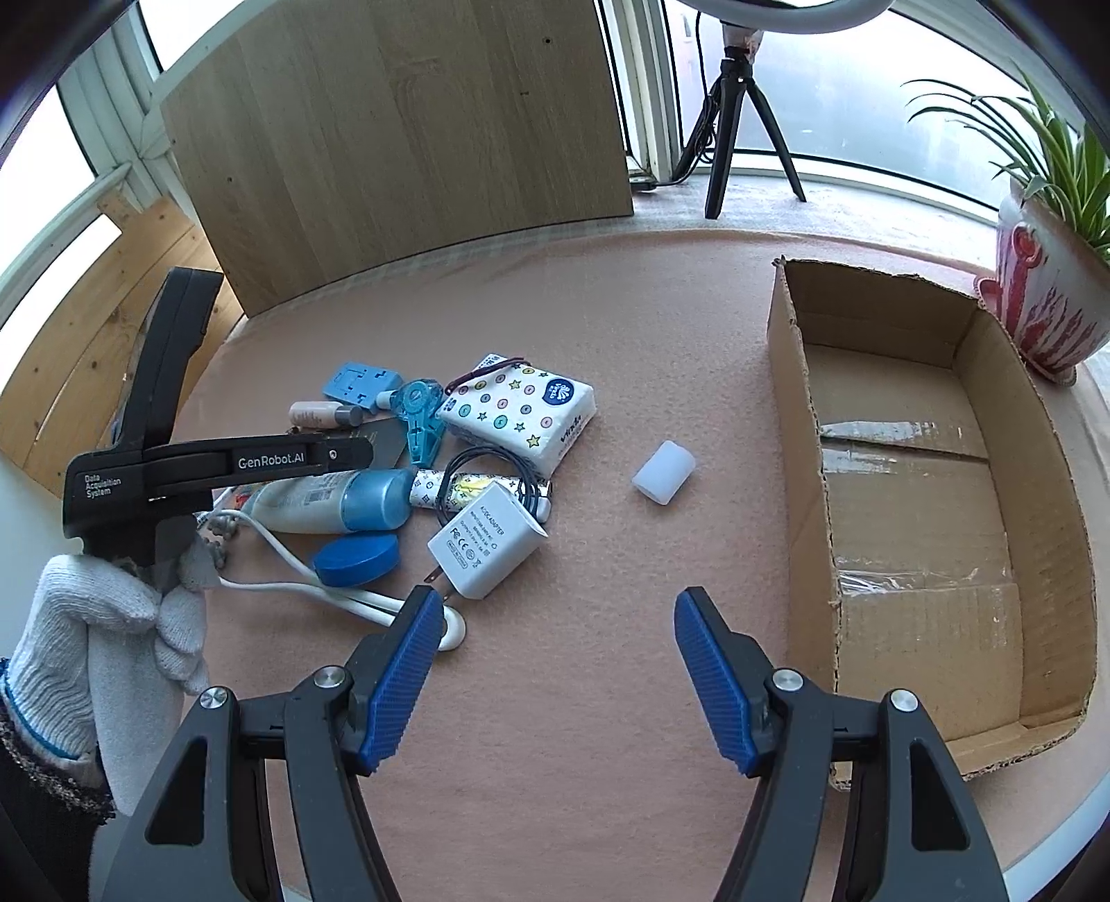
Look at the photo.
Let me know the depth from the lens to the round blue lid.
~20.4 centimetres
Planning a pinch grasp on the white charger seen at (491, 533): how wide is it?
~5.0 centimetres
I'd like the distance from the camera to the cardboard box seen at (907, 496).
~17.6 centimetres
